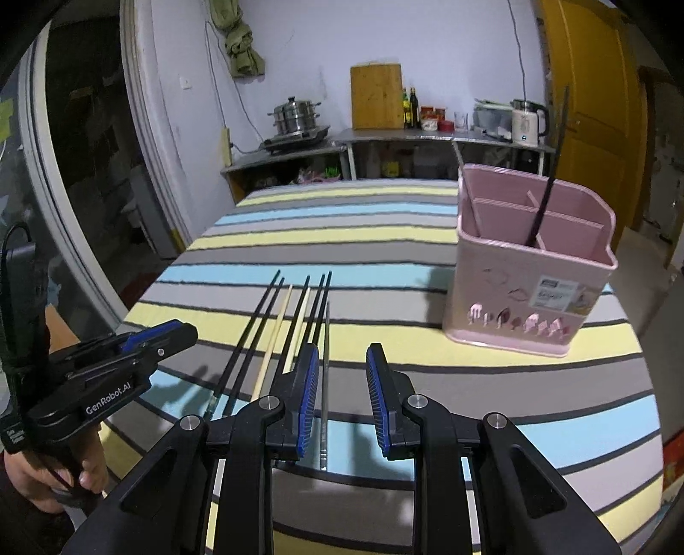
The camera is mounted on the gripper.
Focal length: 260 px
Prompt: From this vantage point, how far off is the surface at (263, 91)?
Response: 1389 mm

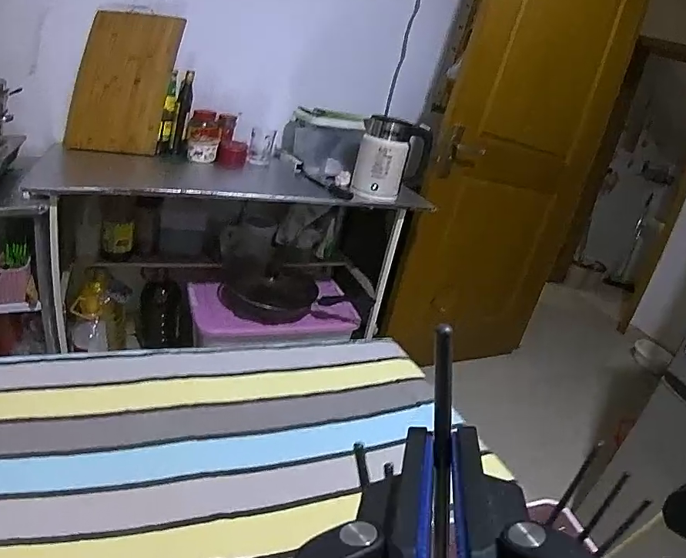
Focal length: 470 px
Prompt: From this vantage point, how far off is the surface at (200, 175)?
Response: 1295 mm

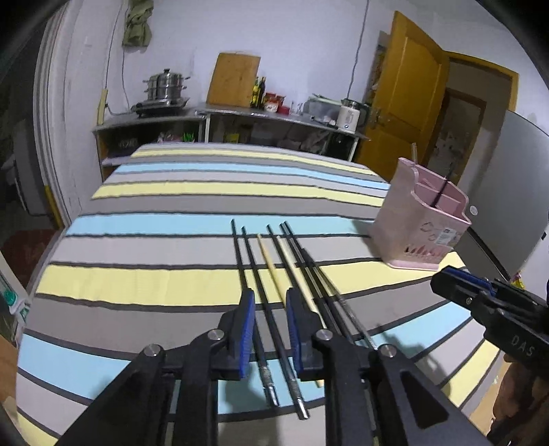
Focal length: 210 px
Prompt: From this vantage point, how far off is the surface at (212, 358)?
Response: 68 mm

